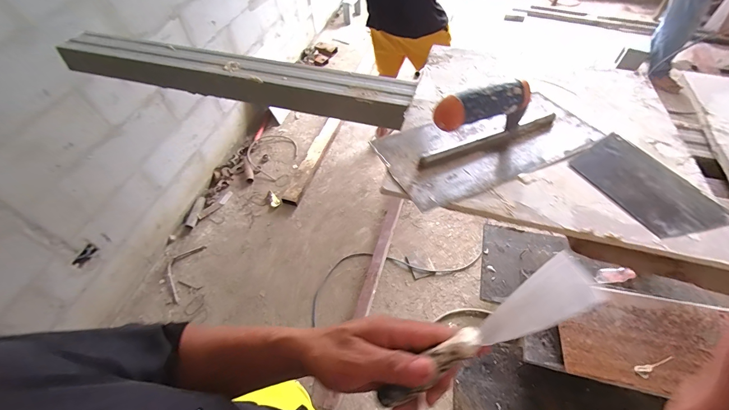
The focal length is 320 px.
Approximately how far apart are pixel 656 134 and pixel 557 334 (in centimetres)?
40.1

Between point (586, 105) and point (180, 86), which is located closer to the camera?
point (586, 105)

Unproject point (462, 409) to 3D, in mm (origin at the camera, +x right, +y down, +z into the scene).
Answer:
(186, 389, 606)

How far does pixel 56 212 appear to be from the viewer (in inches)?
48.08

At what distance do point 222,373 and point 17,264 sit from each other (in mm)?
1360

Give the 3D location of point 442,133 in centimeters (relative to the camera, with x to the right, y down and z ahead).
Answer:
(9.8, -9.0, 40.0)

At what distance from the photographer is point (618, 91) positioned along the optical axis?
0.48 m

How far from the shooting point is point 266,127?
95.10 inches

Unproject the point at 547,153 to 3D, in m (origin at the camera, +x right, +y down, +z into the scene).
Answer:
(0.219, -0.062, 0.383)

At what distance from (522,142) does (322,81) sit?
1.063ft

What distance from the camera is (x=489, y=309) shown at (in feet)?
5.08

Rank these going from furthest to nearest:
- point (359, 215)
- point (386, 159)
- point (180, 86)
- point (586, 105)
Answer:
point (359, 215), point (180, 86), point (586, 105), point (386, 159)

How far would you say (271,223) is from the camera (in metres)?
1.92

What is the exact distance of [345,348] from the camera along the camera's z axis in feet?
0.89

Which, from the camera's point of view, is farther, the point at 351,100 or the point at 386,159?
the point at 351,100

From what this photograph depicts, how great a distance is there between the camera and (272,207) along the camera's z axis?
1.97 metres

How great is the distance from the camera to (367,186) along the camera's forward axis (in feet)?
6.72

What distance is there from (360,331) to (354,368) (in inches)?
1.16

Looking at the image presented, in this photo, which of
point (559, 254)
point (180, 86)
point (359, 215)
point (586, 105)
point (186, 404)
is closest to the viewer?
point (186, 404)

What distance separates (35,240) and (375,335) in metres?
1.52

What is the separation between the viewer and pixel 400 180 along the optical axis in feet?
1.15

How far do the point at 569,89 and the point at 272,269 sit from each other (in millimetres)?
1567

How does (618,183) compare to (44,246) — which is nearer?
(618,183)
